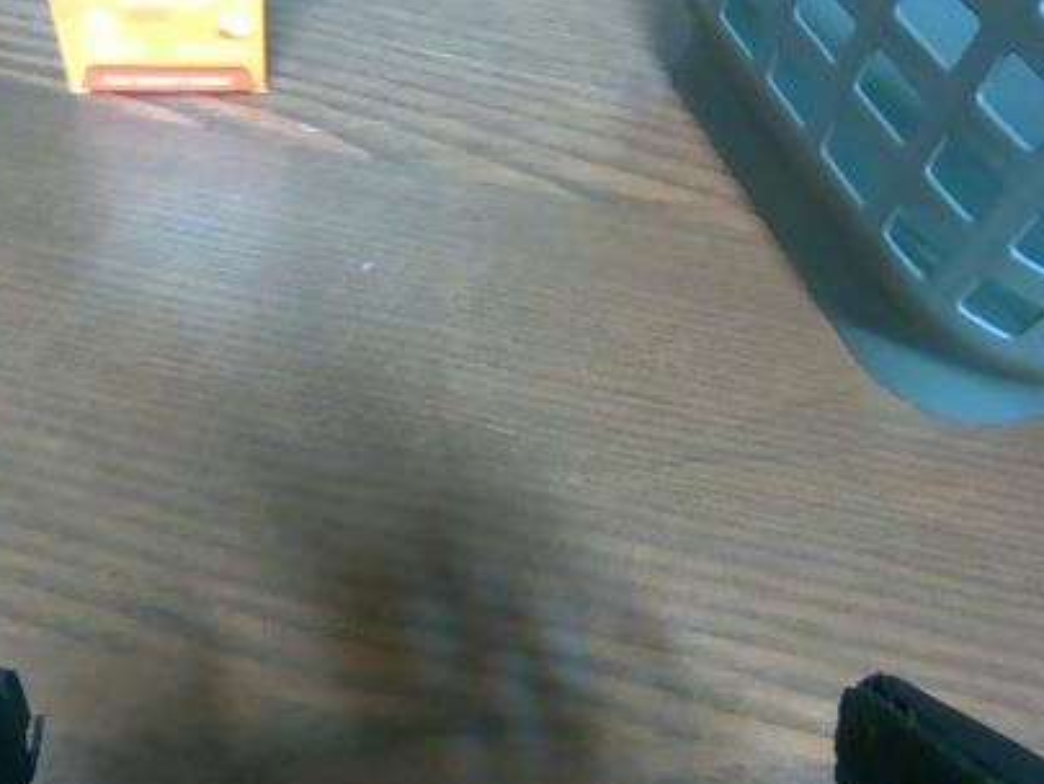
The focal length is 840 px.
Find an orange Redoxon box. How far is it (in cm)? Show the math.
Position in the image: (158, 16)
Opposite edges: (55, 24), (264, 24)
Size in the image = 264 - 55 = 209 px
Physical size ≈ 6.6 cm
Distance = focal length · physical size / size in the image = 840 · 6.6 / 209 = 26.5 cm
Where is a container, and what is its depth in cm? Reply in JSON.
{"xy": [996, 238], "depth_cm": 19.8}
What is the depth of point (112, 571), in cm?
19.9
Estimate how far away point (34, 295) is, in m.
0.239
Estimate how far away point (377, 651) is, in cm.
19.8
